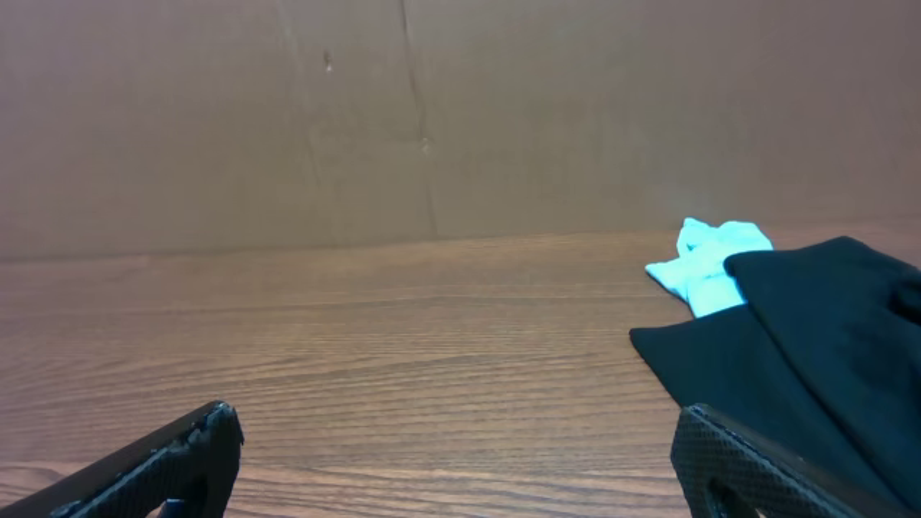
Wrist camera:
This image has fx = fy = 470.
how much further forward from the jaw tips to the dark garment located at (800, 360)
(in cm)
20.2 centimetres

how much further forward from the jaw tips to the cloth located at (692, 275)
(in cm)
34.7 centimetres

Tell me whether the dark garment sits left of the fingers. Return a boolean.
false

